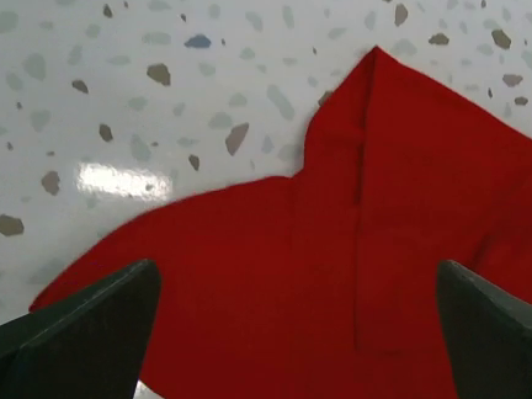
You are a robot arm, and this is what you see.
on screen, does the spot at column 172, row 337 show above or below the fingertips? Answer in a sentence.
In the image, the spot at column 172, row 337 is below the fingertips.

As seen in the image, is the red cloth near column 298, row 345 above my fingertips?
No.

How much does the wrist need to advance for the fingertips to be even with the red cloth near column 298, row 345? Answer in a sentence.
For the fingertips to be even with the red cloth near column 298, row 345, the arm must advance 7.1 cm.

